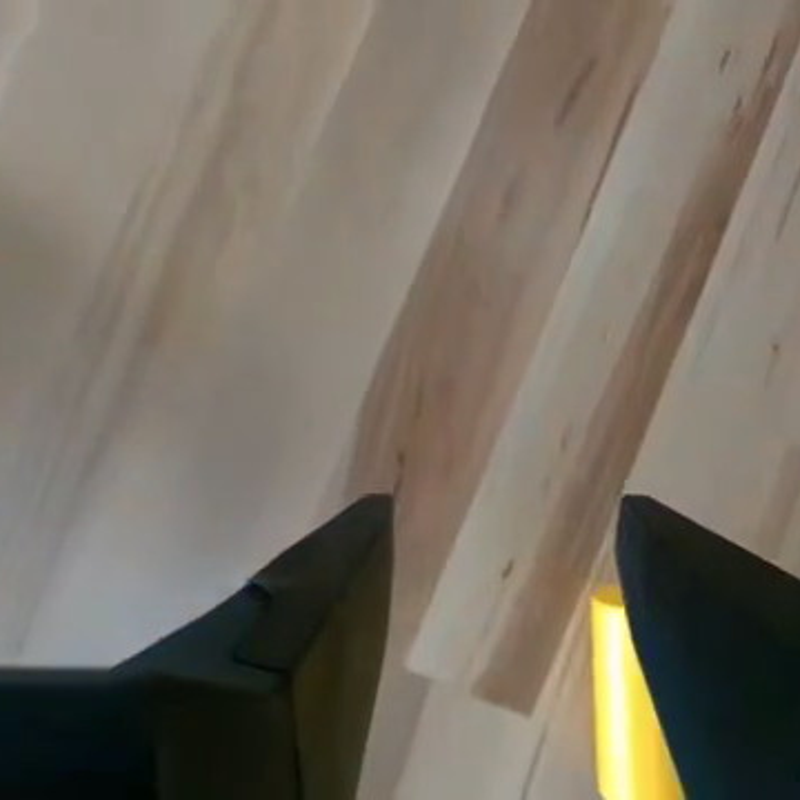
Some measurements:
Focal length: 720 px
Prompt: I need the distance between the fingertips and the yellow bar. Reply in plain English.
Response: Straight-line range from the fingertips to the yellow bar: 15.0 cm.

